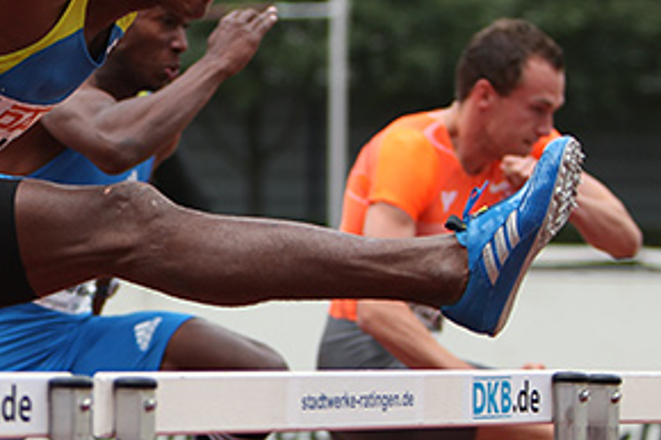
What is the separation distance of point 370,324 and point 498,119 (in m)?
0.68

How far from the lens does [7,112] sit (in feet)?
25.2

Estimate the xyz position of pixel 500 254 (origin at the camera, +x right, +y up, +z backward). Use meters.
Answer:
(0.30, -0.06, -6.92)

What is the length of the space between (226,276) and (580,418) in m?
0.69

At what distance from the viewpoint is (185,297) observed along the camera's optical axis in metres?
6.98

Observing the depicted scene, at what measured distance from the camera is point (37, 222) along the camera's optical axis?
6.83m

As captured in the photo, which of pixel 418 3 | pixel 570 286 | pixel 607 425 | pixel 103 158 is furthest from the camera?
pixel 418 3

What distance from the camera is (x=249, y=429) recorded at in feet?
19.2

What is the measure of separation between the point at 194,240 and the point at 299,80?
65059mm

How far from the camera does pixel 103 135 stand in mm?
9597

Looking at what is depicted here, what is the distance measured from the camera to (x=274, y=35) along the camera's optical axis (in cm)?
7251

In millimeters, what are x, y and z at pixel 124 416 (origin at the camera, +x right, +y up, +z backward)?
(-286, -272, -5498)

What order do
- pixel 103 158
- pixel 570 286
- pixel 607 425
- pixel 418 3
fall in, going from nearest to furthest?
1. pixel 607 425
2. pixel 103 158
3. pixel 570 286
4. pixel 418 3

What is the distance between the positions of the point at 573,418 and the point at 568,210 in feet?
1.97

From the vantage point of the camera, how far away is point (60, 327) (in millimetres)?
9990

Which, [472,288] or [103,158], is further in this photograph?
[103,158]

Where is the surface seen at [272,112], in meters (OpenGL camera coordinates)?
(-1.10, 2.02, -74.86)

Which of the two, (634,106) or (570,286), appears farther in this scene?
(634,106)

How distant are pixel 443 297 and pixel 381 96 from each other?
6673 centimetres

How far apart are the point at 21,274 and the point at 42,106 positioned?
2.88 feet

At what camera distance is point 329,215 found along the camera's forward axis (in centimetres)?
7179

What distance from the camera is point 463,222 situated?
7182 millimetres

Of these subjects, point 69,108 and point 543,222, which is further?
point 69,108
